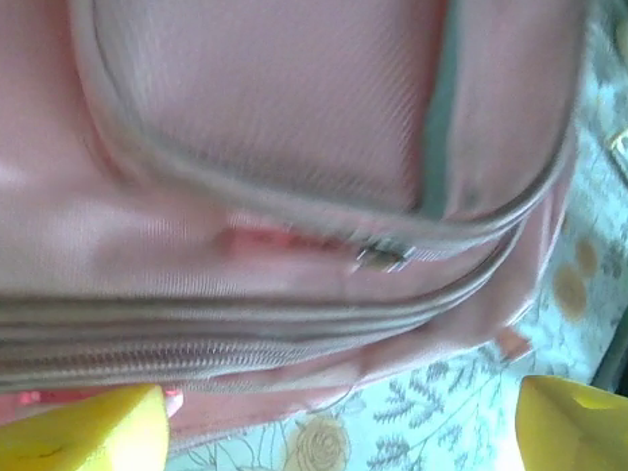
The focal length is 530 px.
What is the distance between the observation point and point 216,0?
0.111m

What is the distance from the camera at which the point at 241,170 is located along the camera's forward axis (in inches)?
4.39

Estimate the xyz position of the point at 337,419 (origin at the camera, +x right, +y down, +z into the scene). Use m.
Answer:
(0.010, 0.076, 0.222)

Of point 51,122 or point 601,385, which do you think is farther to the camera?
point 601,385

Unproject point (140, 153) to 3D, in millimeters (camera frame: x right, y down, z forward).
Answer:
(-34, -16, 103)

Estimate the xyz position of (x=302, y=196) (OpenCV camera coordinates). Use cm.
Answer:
(-0.3, -0.9, 11.8)

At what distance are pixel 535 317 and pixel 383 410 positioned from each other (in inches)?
5.35

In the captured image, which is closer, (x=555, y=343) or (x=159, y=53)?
(x=159, y=53)

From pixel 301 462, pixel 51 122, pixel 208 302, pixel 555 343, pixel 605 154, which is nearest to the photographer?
pixel 51 122

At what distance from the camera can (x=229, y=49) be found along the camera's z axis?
112 millimetres

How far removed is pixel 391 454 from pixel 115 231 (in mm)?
175

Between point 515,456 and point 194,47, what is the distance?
268 millimetres

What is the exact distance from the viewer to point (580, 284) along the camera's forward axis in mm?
357

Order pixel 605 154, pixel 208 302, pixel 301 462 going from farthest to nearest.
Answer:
1. pixel 605 154
2. pixel 301 462
3. pixel 208 302

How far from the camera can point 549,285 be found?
33.4cm

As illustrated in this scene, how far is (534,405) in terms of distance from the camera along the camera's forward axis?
86mm

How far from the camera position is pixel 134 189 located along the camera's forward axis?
4.26 inches

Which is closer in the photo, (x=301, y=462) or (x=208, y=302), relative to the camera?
(x=208, y=302)

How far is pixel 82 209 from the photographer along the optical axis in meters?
0.105

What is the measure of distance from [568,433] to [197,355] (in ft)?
0.267

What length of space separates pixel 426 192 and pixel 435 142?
0.048 feet

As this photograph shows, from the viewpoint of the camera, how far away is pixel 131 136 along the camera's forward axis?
0.101 metres

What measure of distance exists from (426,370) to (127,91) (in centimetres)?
20.4
